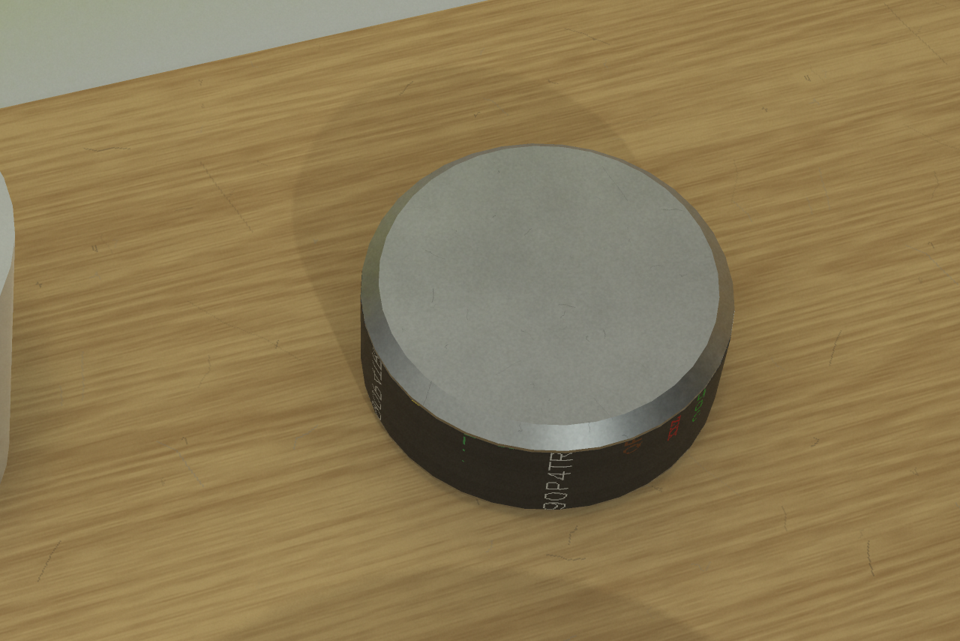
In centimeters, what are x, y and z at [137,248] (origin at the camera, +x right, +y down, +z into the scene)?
(-8.4, -1.8, 50.1)

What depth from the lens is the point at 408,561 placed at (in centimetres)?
45.6

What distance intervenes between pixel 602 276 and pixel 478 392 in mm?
42

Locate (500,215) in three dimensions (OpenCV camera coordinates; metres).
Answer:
(0.005, -0.024, 0.468)

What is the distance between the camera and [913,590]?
45.8 centimetres

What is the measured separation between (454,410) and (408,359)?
0.052 ft

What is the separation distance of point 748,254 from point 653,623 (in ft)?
0.35

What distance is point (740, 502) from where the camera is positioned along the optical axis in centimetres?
46.8

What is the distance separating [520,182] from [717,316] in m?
0.06

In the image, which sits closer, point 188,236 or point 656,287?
point 656,287

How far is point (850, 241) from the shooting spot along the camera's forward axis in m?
0.51

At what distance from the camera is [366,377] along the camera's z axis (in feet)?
1.54

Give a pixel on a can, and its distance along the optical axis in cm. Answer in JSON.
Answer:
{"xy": [544, 326], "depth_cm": 45.1}

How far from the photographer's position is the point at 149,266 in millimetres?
499

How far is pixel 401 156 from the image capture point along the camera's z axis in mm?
521

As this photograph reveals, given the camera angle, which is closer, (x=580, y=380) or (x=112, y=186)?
(x=580, y=380)

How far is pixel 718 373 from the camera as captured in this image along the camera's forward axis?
45.6 cm

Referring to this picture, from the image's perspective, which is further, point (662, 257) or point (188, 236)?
point (188, 236)
